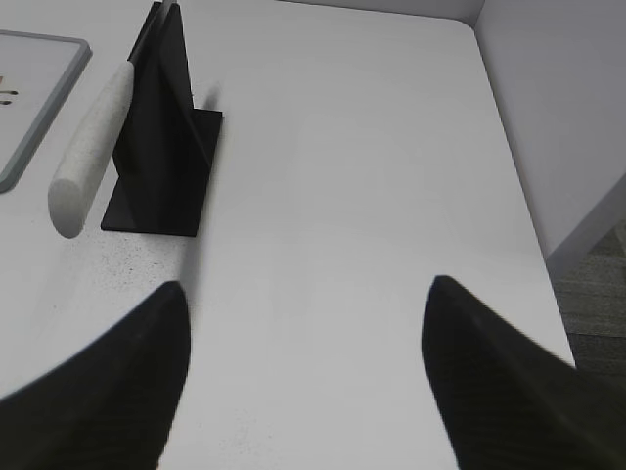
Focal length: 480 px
Q1. How far off is the point at <586, 321> from the point at <114, 30>?
(A) 0.156 m
(B) 0.587 m
(C) 0.302 m
(D) 1.140 m
A1. (D) 1.140 m

Q2. Estimate how far from the lens the knife handle at <93, 146> is.
(A) 0.264 m
(B) 1.290 m
(C) 0.449 m
(D) 0.761 m
A2. (A) 0.264 m

Q3. i need the depth for the point at <114, 30>
(A) 0.571 m
(B) 4.394 m
(C) 2.226 m
(D) 1.127 m
A3. (A) 0.571 m

Q4. How far away does the point at <181, 112> sit from the point where this was shot?
(A) 0.398 m
(B) 0.200 m
A4. (A) 0.398 m

